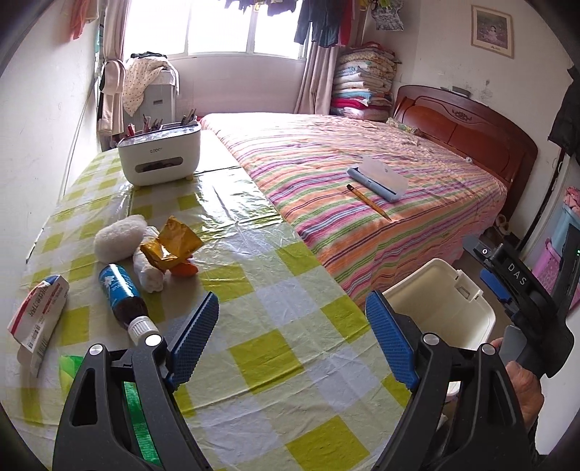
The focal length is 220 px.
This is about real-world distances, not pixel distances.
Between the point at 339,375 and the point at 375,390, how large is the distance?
42 mm

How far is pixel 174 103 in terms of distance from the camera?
5.208ft

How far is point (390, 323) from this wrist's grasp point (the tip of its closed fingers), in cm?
6.3

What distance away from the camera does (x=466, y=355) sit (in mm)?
60

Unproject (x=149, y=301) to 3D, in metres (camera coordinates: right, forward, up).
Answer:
(-0.173, 0.225, -0.078)

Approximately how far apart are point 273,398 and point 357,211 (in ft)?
1.19

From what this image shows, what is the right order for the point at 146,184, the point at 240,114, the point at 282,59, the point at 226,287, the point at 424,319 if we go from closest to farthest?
the point at 226,287 → the point at 424,319 → the point at 146,184 → the point at 240,114 → the point at 282,59

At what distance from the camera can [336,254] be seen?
361mm

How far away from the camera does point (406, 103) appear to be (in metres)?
1.96

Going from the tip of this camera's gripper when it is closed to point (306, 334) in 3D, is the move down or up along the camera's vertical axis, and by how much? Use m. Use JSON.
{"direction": "down", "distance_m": 0.069}

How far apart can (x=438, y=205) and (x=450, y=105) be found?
1.98 meters

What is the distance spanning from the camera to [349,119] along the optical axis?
5.472ft

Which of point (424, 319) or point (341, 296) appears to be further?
point (424, 319)

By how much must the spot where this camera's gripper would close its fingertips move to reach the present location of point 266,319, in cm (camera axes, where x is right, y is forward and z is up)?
(-2.7, 10.3, -5.5)

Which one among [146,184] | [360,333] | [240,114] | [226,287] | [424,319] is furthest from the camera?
[240,114]

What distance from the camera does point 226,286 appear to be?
0.26 metres

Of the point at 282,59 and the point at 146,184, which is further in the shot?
the point at 282,59

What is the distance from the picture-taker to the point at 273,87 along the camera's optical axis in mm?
2349

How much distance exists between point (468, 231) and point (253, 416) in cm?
108.6

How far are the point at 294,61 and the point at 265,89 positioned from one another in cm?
56.2

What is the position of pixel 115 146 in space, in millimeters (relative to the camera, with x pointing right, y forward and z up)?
(-1487, 1334, 770)

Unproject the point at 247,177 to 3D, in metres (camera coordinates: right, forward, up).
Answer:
(-0.104, 0.516, 0.145)

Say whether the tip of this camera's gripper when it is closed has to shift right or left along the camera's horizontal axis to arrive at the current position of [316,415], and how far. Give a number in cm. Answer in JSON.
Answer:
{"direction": "right", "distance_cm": 2.3}

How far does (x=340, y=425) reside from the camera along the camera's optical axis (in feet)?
0.48

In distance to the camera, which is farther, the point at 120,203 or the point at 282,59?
the point at 282,59

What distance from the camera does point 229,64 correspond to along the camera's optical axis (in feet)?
6.33

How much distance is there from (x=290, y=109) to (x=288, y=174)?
259.5 centimetres
